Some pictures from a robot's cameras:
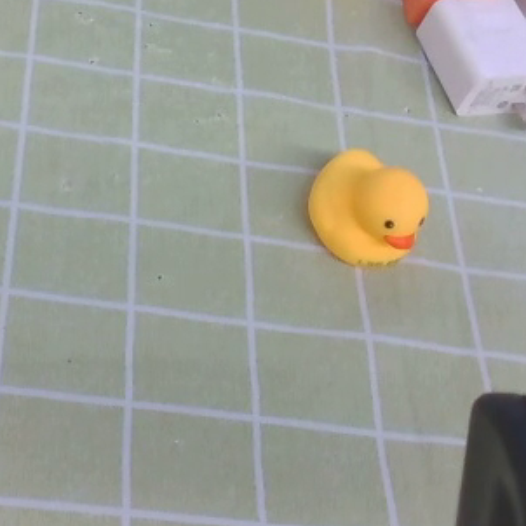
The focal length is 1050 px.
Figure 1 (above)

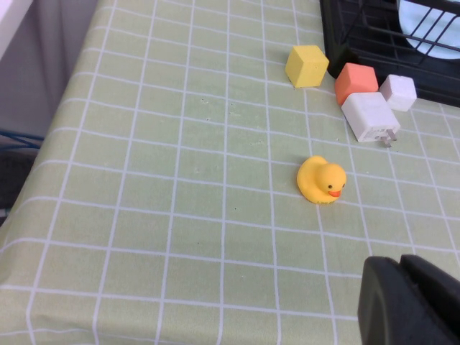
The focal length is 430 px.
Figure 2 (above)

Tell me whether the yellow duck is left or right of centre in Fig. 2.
right
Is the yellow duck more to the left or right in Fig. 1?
right
